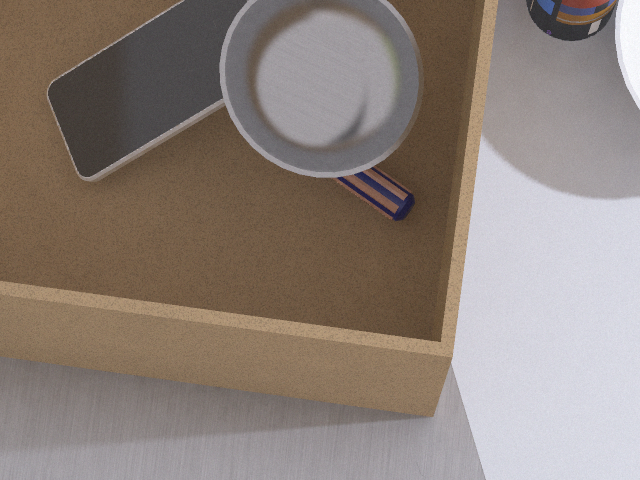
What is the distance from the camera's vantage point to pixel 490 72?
4.131ft

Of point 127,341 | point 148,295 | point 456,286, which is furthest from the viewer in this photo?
point 148,295

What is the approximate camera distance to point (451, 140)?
124.5 cm

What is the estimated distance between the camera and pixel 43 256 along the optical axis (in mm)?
1226

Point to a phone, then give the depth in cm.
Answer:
(143,87), 121.6 cm

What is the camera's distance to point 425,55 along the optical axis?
4.129 ft

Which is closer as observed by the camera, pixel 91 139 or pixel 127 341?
pixel 127 341

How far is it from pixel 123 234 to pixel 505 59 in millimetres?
252

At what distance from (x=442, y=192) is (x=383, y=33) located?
11.0 cm

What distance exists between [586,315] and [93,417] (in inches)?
11.46

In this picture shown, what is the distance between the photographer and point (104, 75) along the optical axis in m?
1.228

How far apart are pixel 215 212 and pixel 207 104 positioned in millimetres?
71

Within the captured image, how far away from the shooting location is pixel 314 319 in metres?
1.217

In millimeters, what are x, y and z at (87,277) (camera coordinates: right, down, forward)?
(-135, 22, 1222)

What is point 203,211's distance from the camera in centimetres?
123.3

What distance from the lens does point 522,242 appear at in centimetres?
123.2

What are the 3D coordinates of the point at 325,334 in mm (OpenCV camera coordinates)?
(3, 47, 1044)

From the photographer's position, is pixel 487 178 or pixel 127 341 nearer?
pixel 127 341
